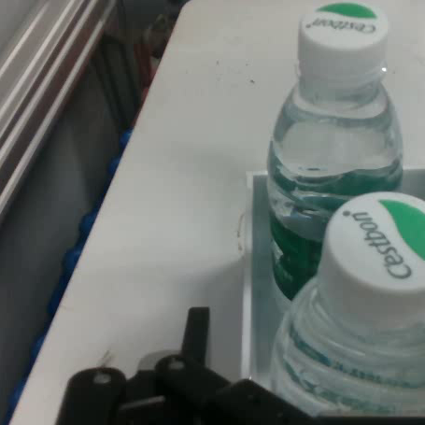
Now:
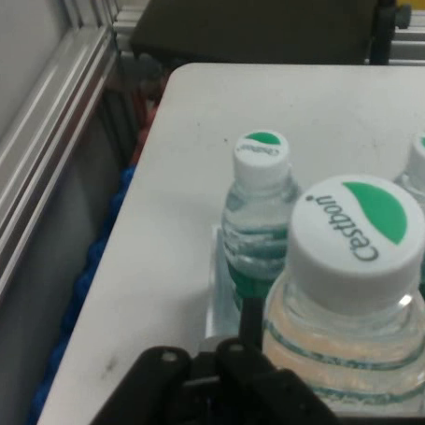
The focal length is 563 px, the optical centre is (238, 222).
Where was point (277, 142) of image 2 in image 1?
[372, 15]
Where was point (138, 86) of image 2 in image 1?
[142, 36]
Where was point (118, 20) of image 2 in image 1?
out of view
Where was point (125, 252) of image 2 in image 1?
[126, 215]
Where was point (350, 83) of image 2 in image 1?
[405, 16]
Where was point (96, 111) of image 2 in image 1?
[93, 65]
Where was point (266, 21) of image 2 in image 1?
out of view
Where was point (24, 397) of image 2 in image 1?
[5, 393]
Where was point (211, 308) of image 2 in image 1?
[249, 284]
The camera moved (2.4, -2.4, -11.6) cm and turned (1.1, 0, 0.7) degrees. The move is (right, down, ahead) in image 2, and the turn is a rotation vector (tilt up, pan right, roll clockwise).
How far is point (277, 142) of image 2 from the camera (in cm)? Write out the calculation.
Match in image 1: (372, 15)
Lens distortion: small
With the camera's turn undone = (372, 15) rotated by (-1.1, 0, -0.7) degrees = (369, 26)
Shift in y = 26 - 142 = -116 px
Pixels from centre = 26 - 222 = -196 px
Depth = (focal length * move down - pixels from centre * move ahead) / shift = (563 * (-2.4) - (-196) * (-11.6)) / (-116) = (-1351.2 - 2273.6) / (-116) = -3624.8 / (-116) = 31.2 cm
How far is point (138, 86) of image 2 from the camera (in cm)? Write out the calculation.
Match in image 1: (142, 36)
Lens distortion: small
With the camera's turn undone = (142, 36) rotated by (-1.1, 0, -0.7) degrees = (140, 49)
Shift in y = 49 - 86 = -37 px
Pixels from centre = 49 - 222 = -173 px
Depth = (focal length * move down - pixels from centre * move ahead) / shift = (563 * (-2.4) - (-173) * (-11.6)) / (-37) = (-1351.2 - 2006.8) / (-37) = -3358 / (-37) = 90.8 cm
